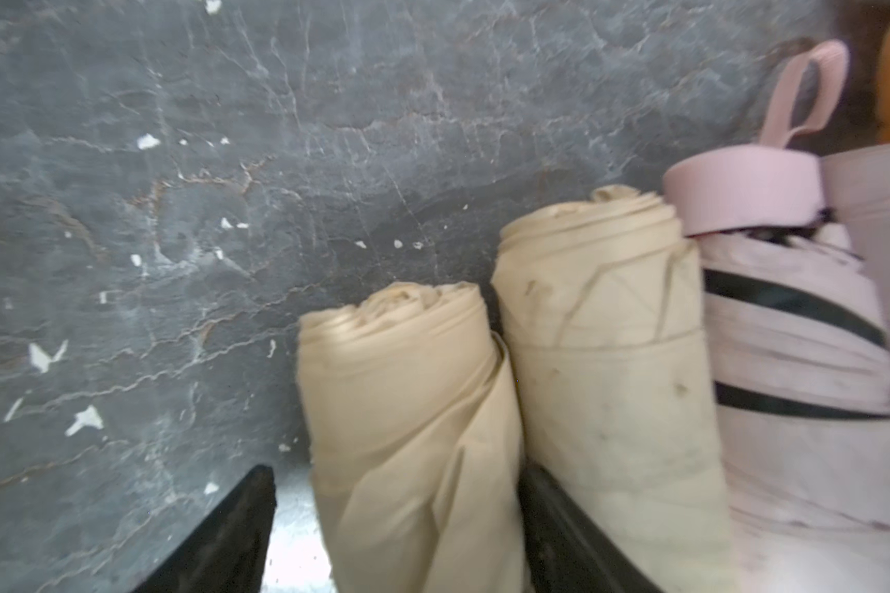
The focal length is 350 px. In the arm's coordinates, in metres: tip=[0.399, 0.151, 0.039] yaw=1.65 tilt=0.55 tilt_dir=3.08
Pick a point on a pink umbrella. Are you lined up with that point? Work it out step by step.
Pink umbrella: at (793, 348)
Going straight down, the gripper lands at: (409, 442)
Offset right in the image ≈ 0.104 m
Offset up in the image ≈ 0.035 m
Image right, in the arm's axes = (cos(yaw), sin(yaw)) = (cos(1.65), sin(1.65)) = (-0.079, 0.997)
Image up, in the arm's axes = (-sin(yaw), cos(yaw)) = (-0.997, -0.079)
Move = offset right × image right + offset up × image up = 0.104 × (-0.079, 0.997) + 0.035 × (-0.997, -0.079) = (-0.043, 0.101) m
Target = tip + move = (0.399, 0.151) + (-0.043, 0.101) = (0.356, 0.252) m
Distance to move = √((-0.043)² + 0.101²) = 0.110 m
Lined up (within 0.02 m)? 0.110 ≥ 0.02, so no
